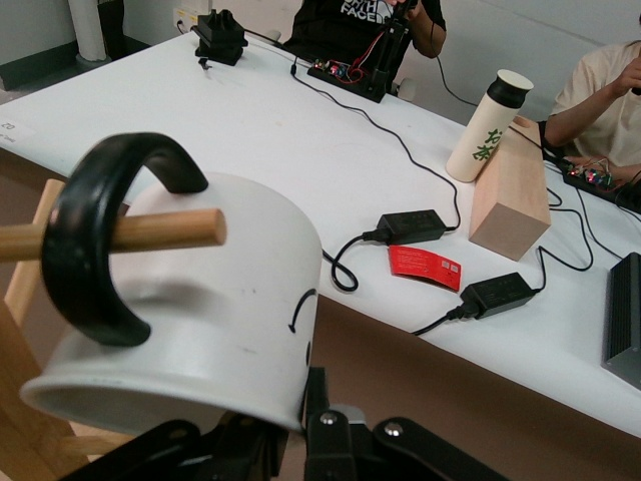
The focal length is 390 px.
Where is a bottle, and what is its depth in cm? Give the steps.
Pixel: (499, 105)
Edge pixels: (472, 117), (500, 134)
Apparent span = sqrt((500 - 472)**2 + (134 - 117)**2) = 33 px
Real span ~ 6.1 cm
Distance = focal length * real span / apparent span = 390 * 6.1 / 33 = 72.1 cm
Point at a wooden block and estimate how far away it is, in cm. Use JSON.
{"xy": [511, 210], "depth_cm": 60.9}
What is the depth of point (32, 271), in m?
0.130
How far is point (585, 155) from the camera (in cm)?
107.8
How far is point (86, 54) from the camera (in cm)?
185.1
